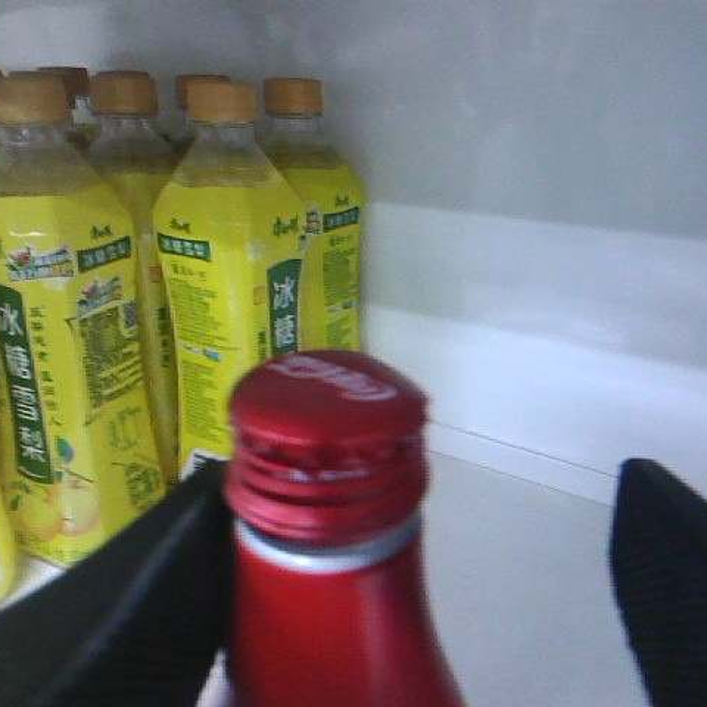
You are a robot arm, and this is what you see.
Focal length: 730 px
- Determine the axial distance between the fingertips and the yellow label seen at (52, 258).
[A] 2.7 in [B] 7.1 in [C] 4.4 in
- B
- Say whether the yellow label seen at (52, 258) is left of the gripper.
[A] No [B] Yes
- B
